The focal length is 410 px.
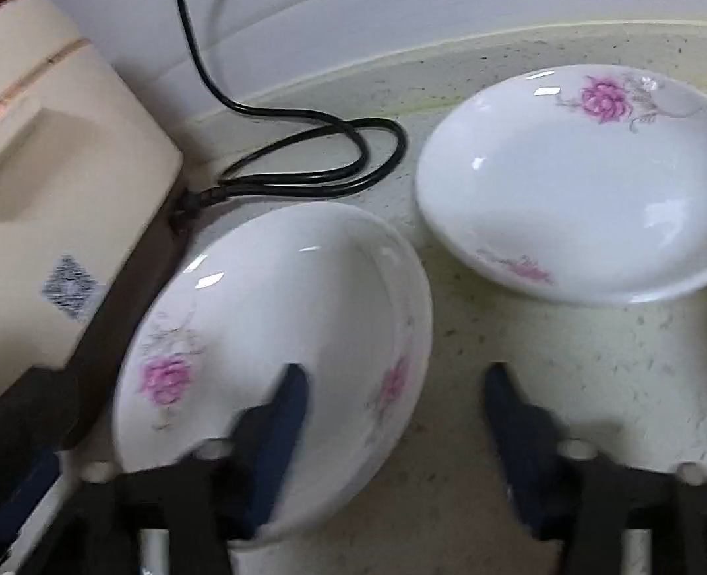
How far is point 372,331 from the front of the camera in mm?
146

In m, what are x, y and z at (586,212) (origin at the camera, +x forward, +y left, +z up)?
(0.141, -0.093, 0.030)

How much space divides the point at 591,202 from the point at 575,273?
38mm

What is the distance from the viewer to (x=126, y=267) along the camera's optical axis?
0.199 meters

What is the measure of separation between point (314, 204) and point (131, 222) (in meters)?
0.111

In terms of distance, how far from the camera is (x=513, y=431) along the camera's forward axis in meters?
0.084

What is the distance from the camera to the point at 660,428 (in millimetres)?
88

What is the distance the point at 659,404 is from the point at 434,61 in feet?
0.692

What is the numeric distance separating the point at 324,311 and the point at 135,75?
309 millimetres

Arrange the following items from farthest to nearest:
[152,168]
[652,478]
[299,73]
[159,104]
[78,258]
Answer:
[159,104]
[299,73]
[152,168]
[78,258]
[652,478]

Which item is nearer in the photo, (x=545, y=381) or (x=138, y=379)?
(x=545, y=381)

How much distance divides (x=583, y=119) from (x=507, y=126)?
41 mm

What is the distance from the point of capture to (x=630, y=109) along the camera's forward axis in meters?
0.149

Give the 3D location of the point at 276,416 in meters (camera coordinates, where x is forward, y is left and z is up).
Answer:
(0.092, 0.019, -0.031)

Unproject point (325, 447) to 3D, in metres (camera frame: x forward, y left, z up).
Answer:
(0.129, 0.010, -0.054)

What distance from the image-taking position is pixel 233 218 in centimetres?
24.5

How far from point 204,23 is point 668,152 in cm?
30.6

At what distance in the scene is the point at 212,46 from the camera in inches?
10.02

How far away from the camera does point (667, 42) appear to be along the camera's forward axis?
13.6 centimetres

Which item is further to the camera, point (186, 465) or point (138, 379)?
point (138, 379)

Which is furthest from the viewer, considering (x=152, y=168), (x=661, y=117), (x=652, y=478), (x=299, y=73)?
(x=299, y=73)

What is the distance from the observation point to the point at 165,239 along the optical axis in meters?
0.229

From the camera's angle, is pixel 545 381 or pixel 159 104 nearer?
pixel 545 381
